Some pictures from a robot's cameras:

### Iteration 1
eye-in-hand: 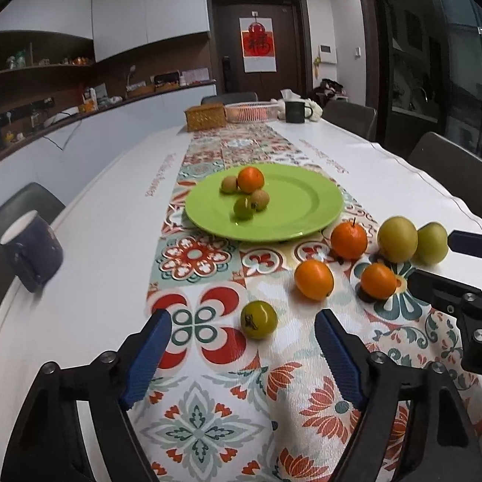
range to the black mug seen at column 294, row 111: 0.793 meters.

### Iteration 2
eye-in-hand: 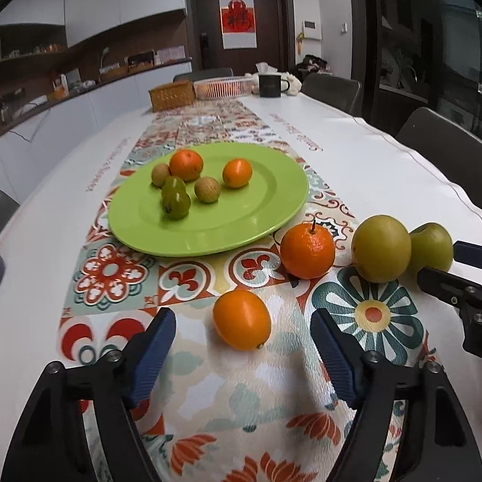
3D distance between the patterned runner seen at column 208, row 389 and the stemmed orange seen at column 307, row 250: 0.108 meters.
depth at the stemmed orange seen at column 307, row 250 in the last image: 0.146 meters.
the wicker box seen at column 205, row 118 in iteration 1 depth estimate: 0.796 meters.
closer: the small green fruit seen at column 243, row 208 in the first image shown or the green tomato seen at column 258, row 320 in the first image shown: The green tomato.
